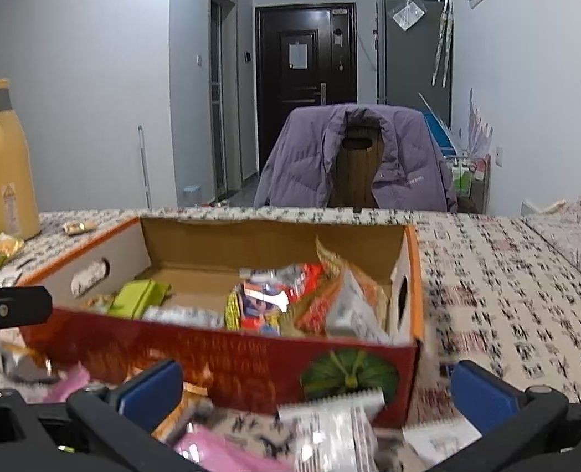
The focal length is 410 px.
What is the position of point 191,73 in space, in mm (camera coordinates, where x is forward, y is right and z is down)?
(2985, -777, -1270)

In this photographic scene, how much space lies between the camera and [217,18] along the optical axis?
11.767 feet

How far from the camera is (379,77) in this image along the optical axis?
289.5 centimetres

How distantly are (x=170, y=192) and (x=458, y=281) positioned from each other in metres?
2.68

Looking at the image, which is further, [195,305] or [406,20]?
[406,20]

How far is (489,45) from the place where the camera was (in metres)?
1.77

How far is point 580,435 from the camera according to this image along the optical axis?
0.212 feet

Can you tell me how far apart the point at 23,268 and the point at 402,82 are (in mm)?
2862

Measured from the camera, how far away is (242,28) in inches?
160.18

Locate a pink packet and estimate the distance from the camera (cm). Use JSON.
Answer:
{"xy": [229, 453], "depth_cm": 19.9}

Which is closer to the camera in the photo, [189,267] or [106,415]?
[106,415]

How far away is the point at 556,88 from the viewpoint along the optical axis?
3.557 feet

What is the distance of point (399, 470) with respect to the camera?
0.20m

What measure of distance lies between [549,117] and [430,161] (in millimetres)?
496

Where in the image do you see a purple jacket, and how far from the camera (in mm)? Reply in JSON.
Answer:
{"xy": [299, 159], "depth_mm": 1249}

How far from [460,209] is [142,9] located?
2.47 metres

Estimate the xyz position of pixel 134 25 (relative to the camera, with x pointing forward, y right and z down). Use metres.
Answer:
(2.513, -1.123, -1.502)

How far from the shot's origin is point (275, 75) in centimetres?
455.6

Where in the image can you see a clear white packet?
(334, 431)
